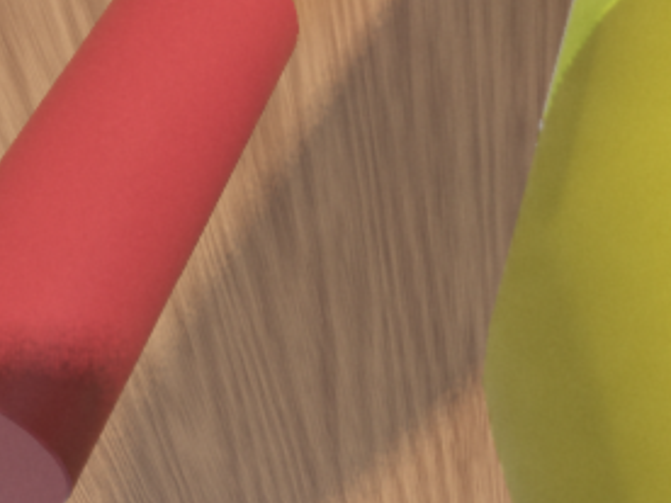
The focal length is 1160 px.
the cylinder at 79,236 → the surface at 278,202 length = 3.1 in
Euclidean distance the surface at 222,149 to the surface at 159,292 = 0.9 in
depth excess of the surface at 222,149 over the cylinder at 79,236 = 0.9 in
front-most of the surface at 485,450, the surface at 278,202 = the surface at 278,202
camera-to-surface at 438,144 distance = 7.4 in
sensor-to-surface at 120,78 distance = 5.9 in
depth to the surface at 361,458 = 10.6 in
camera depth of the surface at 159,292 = 5.6 in
